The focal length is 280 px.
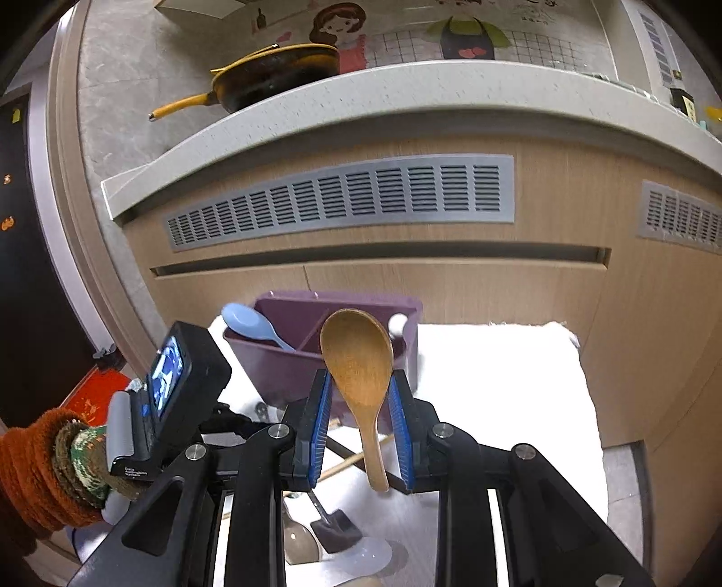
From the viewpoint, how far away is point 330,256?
384mm

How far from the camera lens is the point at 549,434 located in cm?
19.8

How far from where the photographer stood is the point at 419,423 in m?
0.087

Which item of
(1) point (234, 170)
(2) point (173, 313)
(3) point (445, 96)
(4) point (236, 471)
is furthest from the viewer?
(2) point (173, 313)

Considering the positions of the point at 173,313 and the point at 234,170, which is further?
the point at 173,313

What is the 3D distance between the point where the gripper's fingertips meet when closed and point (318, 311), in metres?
0.167

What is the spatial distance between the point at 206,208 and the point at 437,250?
1.186ft

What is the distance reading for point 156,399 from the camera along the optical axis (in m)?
0.134

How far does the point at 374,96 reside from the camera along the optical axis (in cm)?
22.4

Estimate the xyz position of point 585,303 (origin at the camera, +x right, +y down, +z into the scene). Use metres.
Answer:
(0.314, -0.004, 0.291)

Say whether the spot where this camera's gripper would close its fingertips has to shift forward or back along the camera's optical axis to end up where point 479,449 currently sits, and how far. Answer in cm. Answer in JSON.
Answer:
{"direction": "back", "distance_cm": 6.0}

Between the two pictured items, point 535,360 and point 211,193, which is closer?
point 535,360

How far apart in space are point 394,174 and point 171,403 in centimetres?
30.0

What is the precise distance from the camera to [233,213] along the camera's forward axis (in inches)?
14.79

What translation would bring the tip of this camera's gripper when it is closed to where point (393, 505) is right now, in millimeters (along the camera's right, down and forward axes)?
(27, 129, 57)

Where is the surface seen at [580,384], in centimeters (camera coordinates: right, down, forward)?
(24.7, 8.8, 22.7)

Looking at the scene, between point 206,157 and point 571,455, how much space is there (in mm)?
552

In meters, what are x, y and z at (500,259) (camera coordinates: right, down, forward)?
(0.176, -0.057, 0.313)

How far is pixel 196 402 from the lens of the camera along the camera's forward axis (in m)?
0.131

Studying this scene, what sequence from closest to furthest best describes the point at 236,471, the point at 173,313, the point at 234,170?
the point at 236,471 < the point at 234,170 < the point at 173,313

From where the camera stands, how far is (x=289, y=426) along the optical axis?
0.082m

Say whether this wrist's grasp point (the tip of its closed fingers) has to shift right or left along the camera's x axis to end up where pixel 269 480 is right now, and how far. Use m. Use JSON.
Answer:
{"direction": "left", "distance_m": 0.025}

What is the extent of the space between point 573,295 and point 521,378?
14.6cm

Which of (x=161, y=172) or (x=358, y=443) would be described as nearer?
(x=358, y=443)

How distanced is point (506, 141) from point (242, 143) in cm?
31.2

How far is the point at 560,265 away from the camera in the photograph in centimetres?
28.2

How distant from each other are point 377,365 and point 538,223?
0.274 metres
